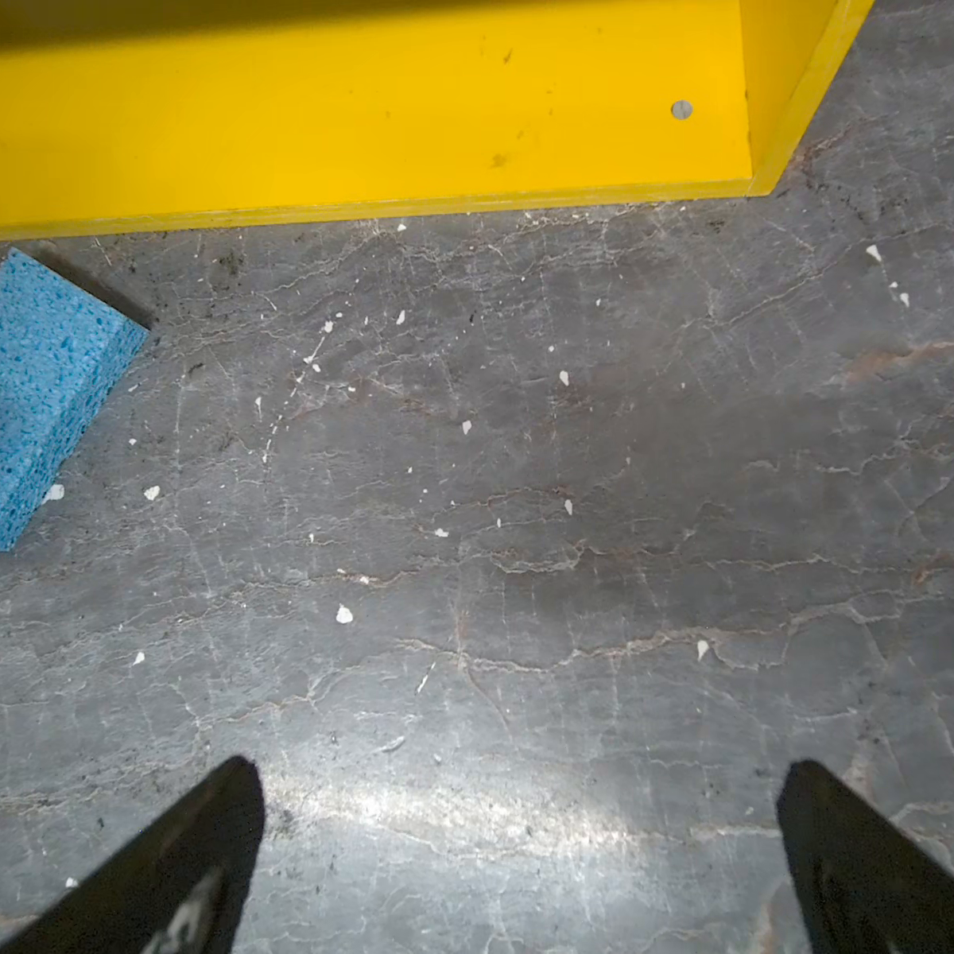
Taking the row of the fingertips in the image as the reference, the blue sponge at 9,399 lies above it.
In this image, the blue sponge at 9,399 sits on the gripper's left.
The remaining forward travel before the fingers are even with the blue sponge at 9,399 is 178 millimetres.
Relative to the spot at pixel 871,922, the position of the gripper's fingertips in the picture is higher.
